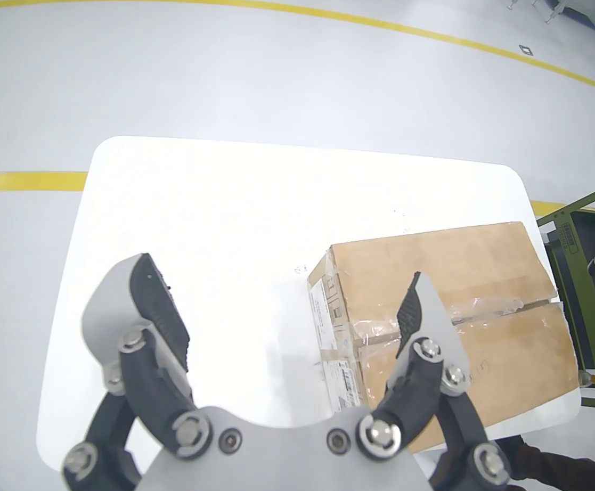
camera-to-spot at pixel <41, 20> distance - 1.39 metres
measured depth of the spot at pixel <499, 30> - 2.21 metres
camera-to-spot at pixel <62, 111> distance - 1.19 metres
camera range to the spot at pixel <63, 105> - 1.20 metres
